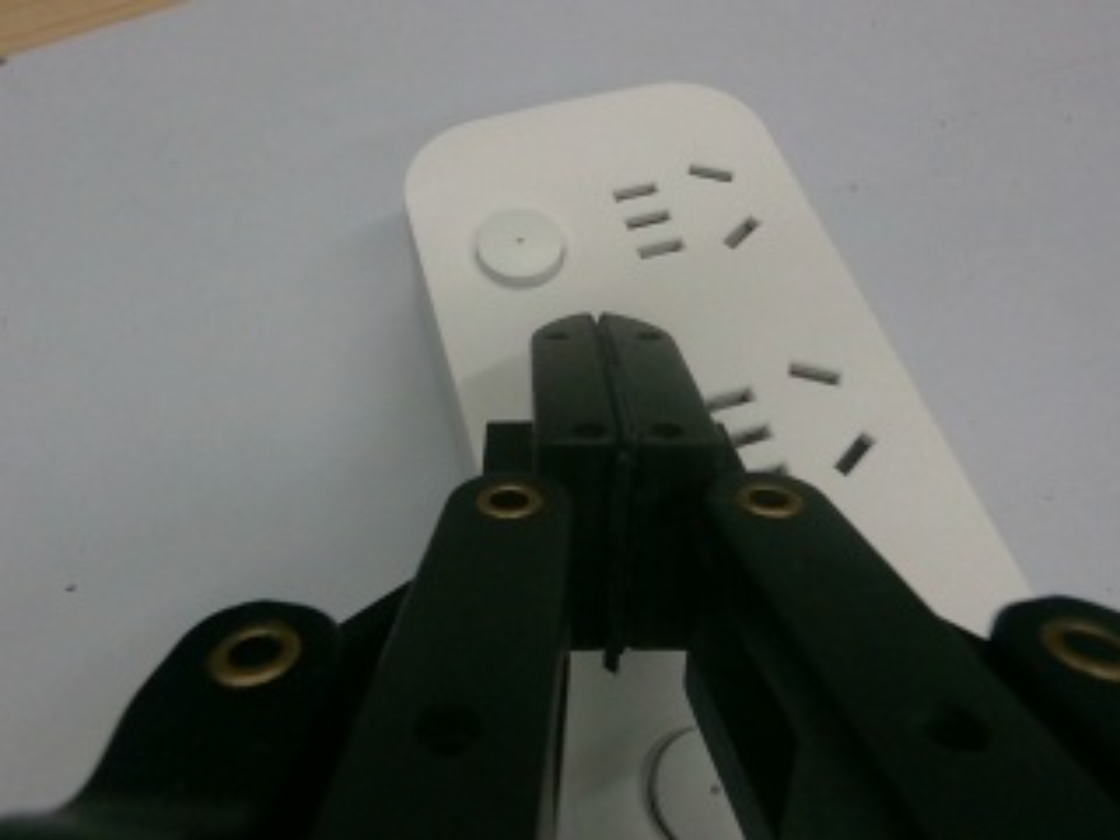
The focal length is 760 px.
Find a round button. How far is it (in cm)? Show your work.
Pixel: (516, 243)
Opposite edges: (477, 248), (565, 248)
Span in pixels = 565 - 477 = 88 px
Real span ≈ 1.4 cm
Distance from the camera = focal length × real span / span in pixels = 760 × 1.4 / 88 = 12.1 cm
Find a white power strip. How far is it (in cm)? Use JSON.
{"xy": [614, 201], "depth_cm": 13.0}
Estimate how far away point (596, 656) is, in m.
0.086
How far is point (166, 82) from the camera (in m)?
0.187
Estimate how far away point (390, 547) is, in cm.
13.6
